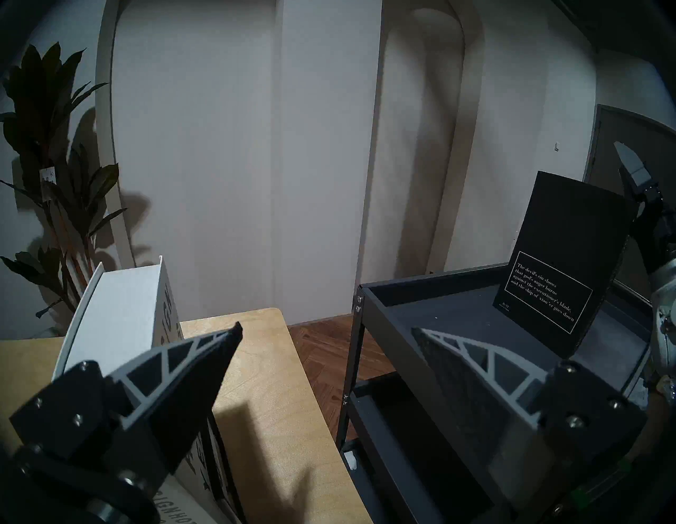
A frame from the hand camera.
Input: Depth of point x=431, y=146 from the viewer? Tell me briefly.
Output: Point x=431, y=146 has a depth from the camera of 1.72 m.
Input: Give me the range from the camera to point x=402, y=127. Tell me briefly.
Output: Looking through the camera, point x=402, y=127 is about 1.59 m away.
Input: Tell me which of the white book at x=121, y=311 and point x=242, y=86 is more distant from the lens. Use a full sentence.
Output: Ranking the white book at x=121, y=311 and point x=242, y=86 by depth, the farther comes out as point x=242, y=86.
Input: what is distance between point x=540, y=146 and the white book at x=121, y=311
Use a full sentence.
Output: The distance from point x=540, y=146 to the white book at x=121, y=311 is 3.25 m.
